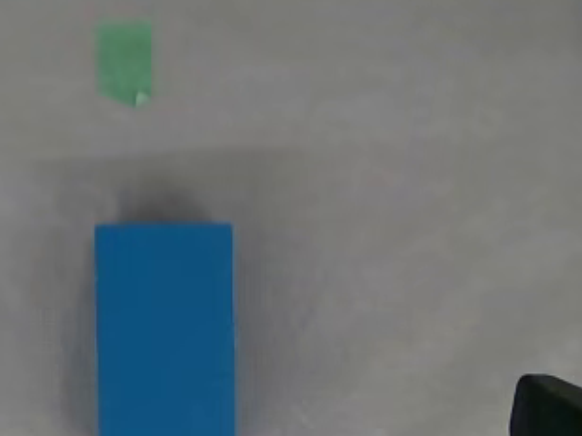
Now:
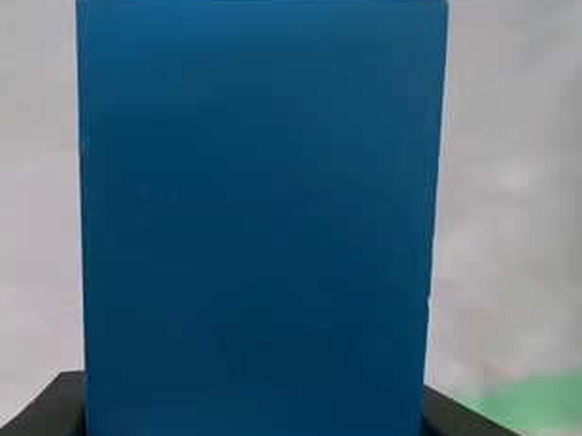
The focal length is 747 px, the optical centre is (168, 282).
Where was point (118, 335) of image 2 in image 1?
moved
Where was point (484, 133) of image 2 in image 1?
out of view
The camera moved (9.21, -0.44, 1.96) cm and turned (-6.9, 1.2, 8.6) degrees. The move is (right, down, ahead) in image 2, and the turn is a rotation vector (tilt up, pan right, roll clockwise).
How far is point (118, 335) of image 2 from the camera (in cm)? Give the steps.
In image 1: it moved, so can't triangulate
Depth ≈ 8.3 cm
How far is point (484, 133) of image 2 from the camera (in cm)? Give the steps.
In image 1: out of view, so can't triangulate
Depth ≈ 23.2 cm
